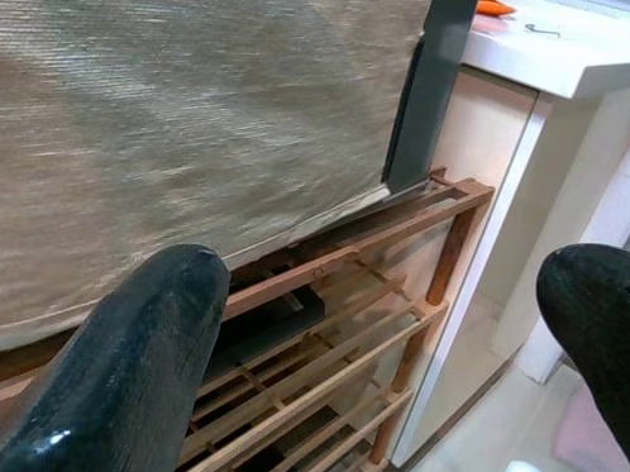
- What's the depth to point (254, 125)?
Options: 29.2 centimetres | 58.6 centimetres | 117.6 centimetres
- 29.2 centimetres
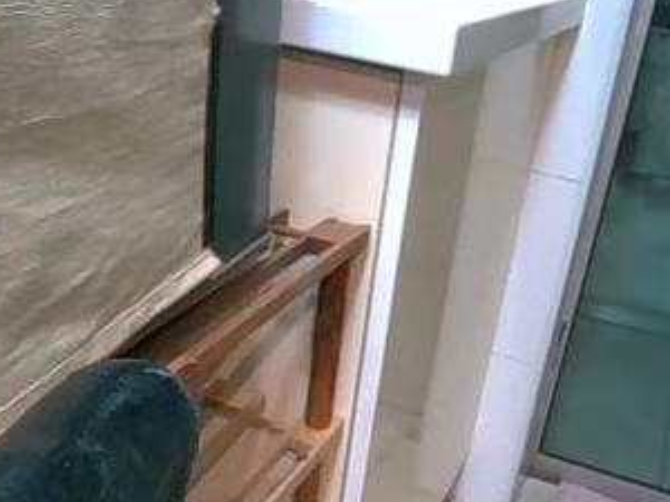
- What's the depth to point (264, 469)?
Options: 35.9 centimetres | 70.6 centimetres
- 70.6 centimetres
